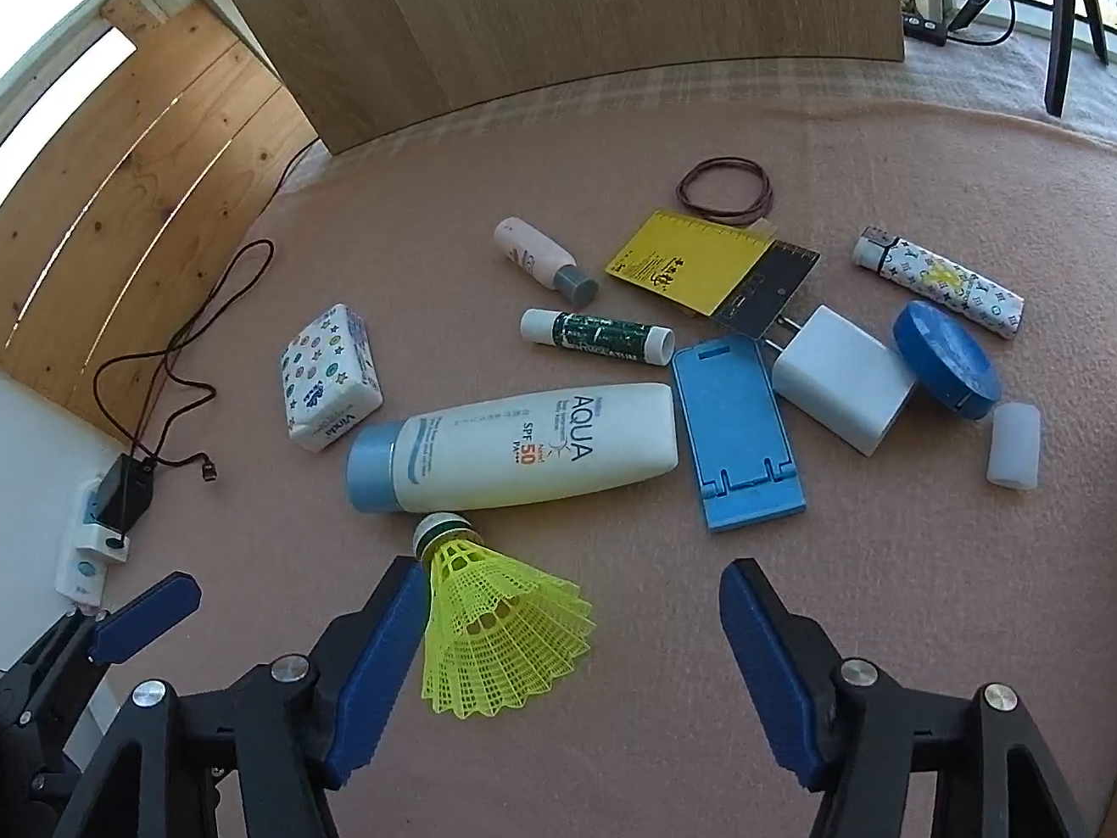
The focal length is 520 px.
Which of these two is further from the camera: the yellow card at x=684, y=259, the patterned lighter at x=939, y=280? the yellow card
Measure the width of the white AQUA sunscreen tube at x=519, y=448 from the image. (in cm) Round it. 4 cm
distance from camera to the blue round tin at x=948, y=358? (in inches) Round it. 5 in
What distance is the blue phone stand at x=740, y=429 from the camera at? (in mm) 187 mm
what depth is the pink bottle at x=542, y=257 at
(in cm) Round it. 24 cm
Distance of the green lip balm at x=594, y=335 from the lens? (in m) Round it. 0.22 m
